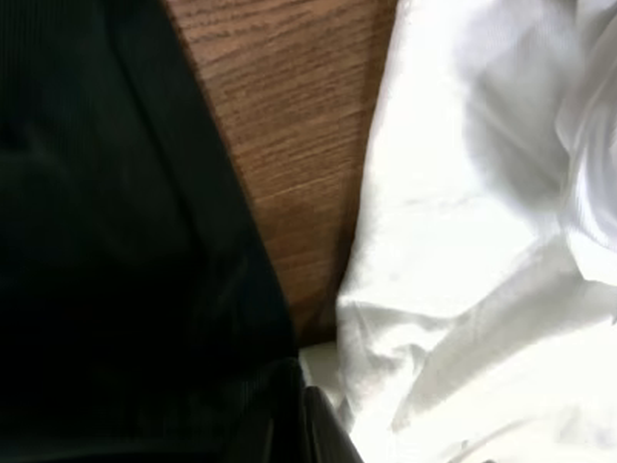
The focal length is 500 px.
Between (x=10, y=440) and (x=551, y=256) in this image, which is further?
(x=10, y=440)

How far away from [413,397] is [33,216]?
14.1 centimetres

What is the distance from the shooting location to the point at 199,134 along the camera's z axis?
0.446 feet

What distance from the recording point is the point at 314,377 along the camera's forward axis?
0.19m

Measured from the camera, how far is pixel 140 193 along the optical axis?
0.471ft

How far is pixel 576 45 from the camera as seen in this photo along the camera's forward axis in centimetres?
11.6

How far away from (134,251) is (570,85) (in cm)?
12.8

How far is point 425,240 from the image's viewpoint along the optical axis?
15.3 centimetres

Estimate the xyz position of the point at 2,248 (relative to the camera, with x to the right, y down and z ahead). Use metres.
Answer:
(-0.096, 0.005, 0.151)

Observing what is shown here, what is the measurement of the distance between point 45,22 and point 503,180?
0.12 metres

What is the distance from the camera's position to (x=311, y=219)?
0.15m

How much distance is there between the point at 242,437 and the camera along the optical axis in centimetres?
7.0

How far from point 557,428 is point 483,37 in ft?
0.52

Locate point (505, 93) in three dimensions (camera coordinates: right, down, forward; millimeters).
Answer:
(49, -35, 126)

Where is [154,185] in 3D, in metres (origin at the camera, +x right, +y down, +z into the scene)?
(-0.045, -0.013, 0.143)

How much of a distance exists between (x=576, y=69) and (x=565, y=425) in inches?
5.62

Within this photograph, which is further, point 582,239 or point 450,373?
point 450,373

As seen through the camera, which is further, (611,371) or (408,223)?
(611,371)

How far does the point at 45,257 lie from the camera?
15.3 centimetres

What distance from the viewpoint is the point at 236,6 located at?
0.12m

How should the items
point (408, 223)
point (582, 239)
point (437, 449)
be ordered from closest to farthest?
point (582, 239), point (408, 223), point (437, 449)

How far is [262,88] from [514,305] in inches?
4.08

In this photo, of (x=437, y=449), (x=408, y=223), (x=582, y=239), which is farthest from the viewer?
(x=437, y=449)
